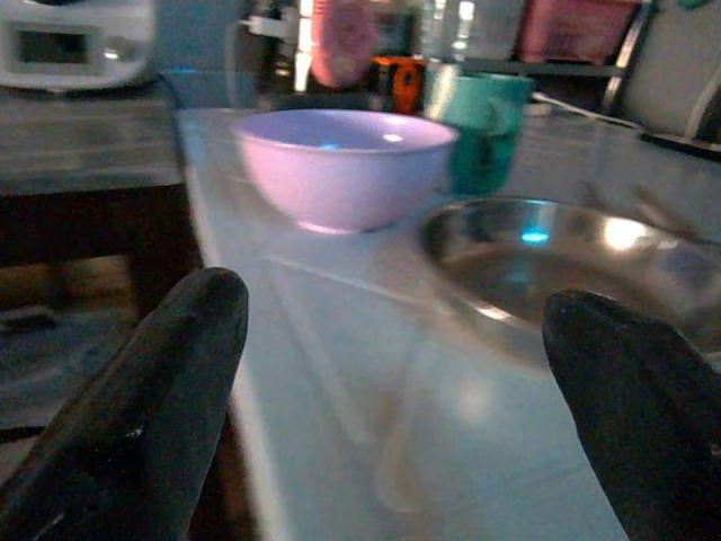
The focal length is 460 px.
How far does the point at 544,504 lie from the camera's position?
14.8cm

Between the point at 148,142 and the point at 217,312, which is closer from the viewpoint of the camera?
the point at 217,312

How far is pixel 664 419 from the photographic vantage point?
0.208 ft

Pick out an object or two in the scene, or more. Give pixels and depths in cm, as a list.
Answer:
- bowl (344, 163): 25.4 cm

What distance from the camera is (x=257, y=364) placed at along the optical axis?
202mm

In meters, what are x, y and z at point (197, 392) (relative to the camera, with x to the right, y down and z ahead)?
(-0.026, 0.019, 0.072)

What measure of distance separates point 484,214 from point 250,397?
0.180m

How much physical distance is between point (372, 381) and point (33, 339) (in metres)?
0.917

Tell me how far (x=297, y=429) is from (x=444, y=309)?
0.108 meters

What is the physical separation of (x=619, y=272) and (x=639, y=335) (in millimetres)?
221

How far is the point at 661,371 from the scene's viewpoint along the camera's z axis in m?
0.067

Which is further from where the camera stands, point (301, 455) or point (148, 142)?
point (148, 142)

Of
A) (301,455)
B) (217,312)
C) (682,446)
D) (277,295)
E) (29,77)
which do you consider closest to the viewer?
(682,446)

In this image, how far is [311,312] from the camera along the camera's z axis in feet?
0.777

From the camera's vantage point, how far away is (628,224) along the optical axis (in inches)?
10.76

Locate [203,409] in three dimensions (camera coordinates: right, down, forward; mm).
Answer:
(-26, 23, 74)

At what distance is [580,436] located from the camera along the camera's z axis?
3.39 inches

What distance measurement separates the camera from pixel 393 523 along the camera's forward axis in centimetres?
14.0
